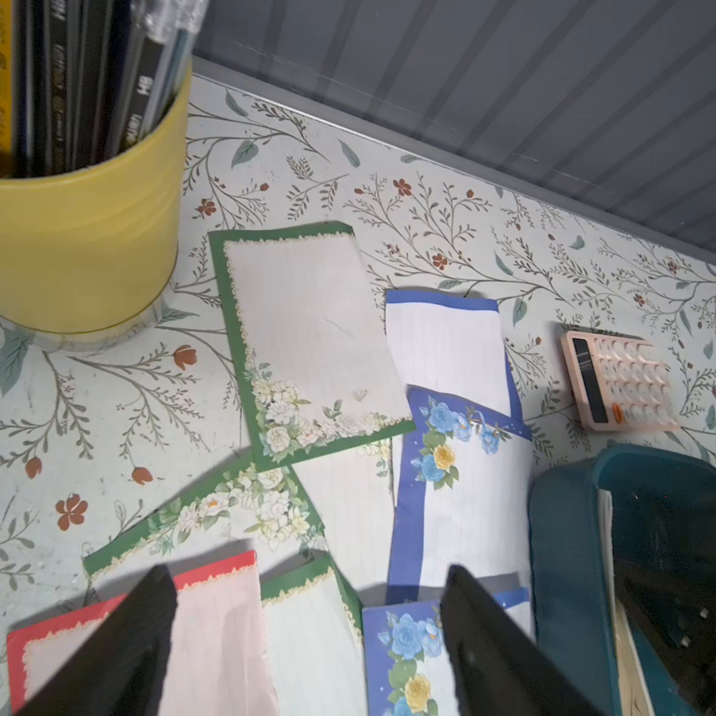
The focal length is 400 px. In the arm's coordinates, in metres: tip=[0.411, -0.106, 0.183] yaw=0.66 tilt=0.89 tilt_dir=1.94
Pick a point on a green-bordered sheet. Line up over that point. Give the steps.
Green-bordered sheet: at (310, 341)
Going straight down, the gripper lands at: (215, 549)
Offset right in the image ~ 0.059 m
Offset up in the image ~ 0.131 m
Image right, in the arm's axes = (cos(yaw), sin(yaw)) = (cos(0.66), sin(0.66)) = (0.790, 0.613)
Image up, in the arm's axes = (-sin(yaw), cos(yaw)) = (-0.613, 0.790)
Move = offset right * image right + offset up * image up = 0.059 * (0.790, 0.613) + 0.131 * (-0.613, 0.790) = (-0.034, 0.140) m
Target = tip + move = (0.411, -0.106) + (-0.034, 0.140) = (0.377, 0.034) m
Distance to move = sqrt((-0.034)**2 + 0.140**2) = 0.144 m
Lined up already (within 0.02 m)? 0.144 >= 0.02, so no
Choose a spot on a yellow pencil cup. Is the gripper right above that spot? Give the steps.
Yellow pencil cup: at (45, 248)
Going straight down, the gripper lands at: (215, 549)
Offset right in the image ~ -0.081 m
Offset up in the image ~ 0.095 m
Image right, in the arm's axes = (cos(yaw), sin(yaw)) = (cos(0.66), sin(0.66)) = (0.790, 0.613)
Image up, in the arm's axes = (-sin(yaw), cos(yaw)) = (-0.613, 0.790)
Move = offset right * image right + offset up * image up = -0.081 * (0.790, 0.613) + 0.095 * (-0.613, 0.790) = (-0.122, 0.025) m
Target = tip + move = (0.411, -0.106) + (-0.122, 0.025) = (0.289, -0.081) m
Distance to move = sqrt((-0.122)**2 + 0.025**2) = 0.125 m
Lined up (within 0.02 m)? 0.125 >= 0.02, so no
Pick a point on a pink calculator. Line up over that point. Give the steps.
Pink calculator: at (617, 382)
Going straight down, the gripper lands at: (215, 549)
Offset right in the image ~ 0.354 m
Offset up in the image ~ 0.125 m
Image right, in the arm's axes = (cos(yaw), sin(yaw)) = (cos(0.66), sin(0.66)) = (0.790, 0.613)
Image up, in the arm's axes = (-sin(yaw), cos(yaw)) = (-0.613, 0.790)
Move = offset right * image right + offset up * image up = 0.354 * (0.790, 0.613) + 0.125 * (-0.613, 0.790) = (0.203, 0.316) m
Target = tip + move = (0.411, -0.106) + (0.203, 0.316) = (0.614, 0.210) m
Distance to move = sqrt(0.203**2 + 0.316**2) = 0.376 m
Lined up already (within 0.02 m)? 0.376 >= 0.02, so no
